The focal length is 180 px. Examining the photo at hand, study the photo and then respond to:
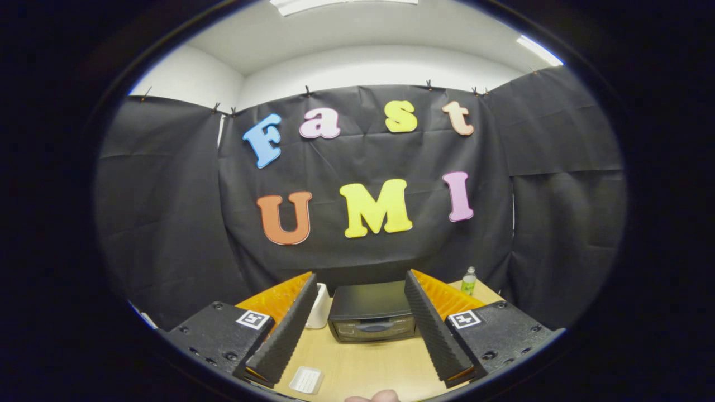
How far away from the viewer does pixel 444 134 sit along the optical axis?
3.138 ft

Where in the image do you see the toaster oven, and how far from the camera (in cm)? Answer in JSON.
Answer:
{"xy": [372, 312], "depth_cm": 45.0}

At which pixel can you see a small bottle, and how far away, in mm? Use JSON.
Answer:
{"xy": [469, 281], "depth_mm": 572}

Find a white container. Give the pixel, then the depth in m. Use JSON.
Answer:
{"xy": [319, 306], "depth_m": 0.535}

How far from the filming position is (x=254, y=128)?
91.3cm

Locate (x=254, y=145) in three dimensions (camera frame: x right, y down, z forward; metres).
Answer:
(-0.669, -0.414, 0.908)

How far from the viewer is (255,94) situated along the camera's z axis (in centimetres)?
99.6

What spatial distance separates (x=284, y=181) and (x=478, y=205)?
113.5 cm

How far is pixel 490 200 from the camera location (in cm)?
90.8

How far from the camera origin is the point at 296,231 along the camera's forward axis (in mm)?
878

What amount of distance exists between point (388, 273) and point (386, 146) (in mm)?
791

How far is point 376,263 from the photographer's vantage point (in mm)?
871

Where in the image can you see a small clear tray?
(306,380)

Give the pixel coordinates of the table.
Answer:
(363,363)

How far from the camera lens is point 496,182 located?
901 mm

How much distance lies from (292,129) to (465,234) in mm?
1241

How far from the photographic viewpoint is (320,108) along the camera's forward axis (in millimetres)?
950

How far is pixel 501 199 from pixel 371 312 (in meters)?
1.045

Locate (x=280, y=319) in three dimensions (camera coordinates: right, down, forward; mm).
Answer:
(-45, 74, 70)
